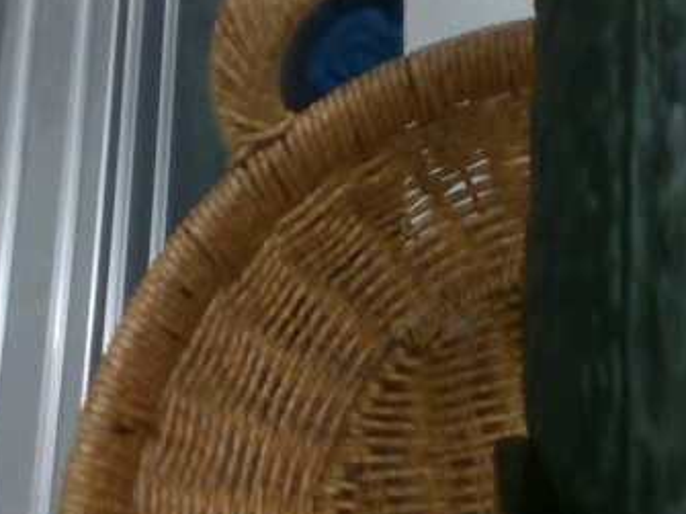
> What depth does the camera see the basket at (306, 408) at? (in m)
0.387 meters
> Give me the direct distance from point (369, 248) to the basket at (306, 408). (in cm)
5.4 centimeters
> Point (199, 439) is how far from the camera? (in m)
0.372 meters
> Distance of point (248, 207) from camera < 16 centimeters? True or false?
false
